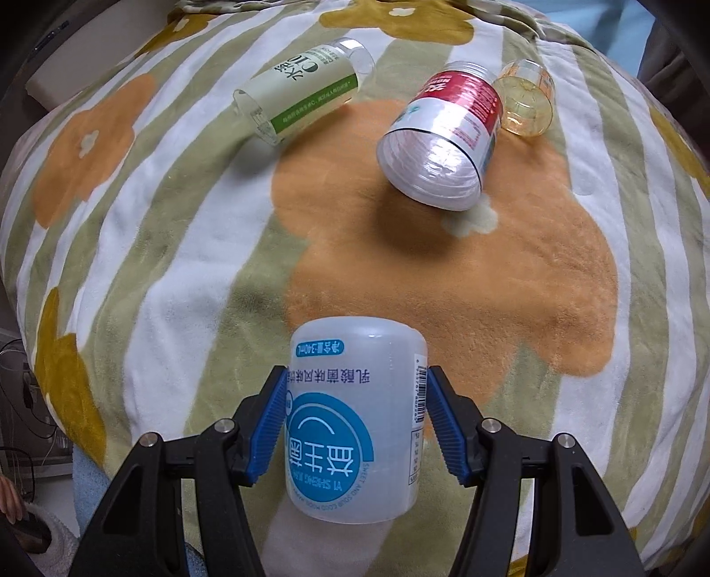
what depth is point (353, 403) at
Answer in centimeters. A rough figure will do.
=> 9cm
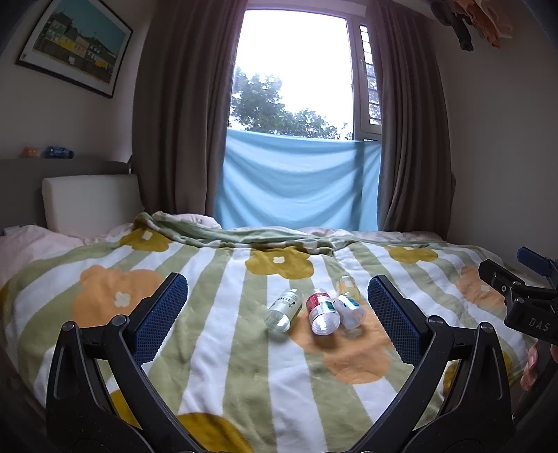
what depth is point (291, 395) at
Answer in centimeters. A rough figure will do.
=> 25cm
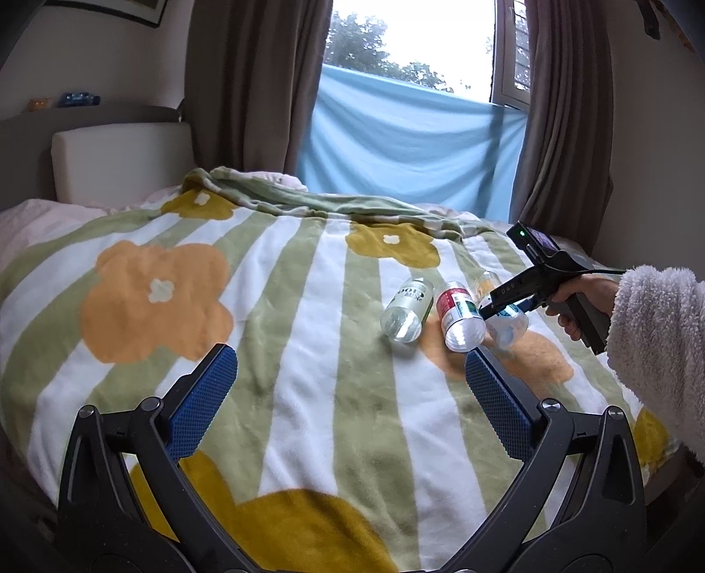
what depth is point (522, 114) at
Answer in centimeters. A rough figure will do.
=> 102cm
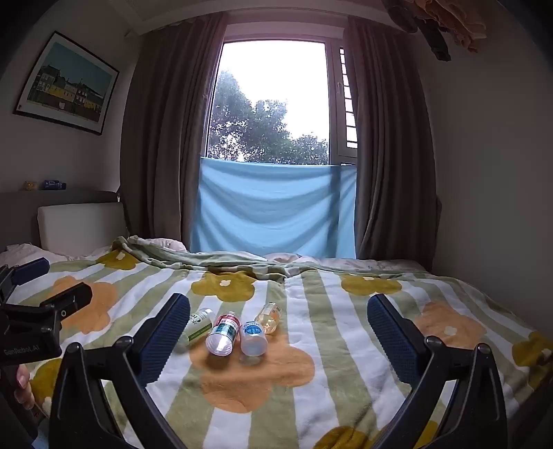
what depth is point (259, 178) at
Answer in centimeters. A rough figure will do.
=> 133cm
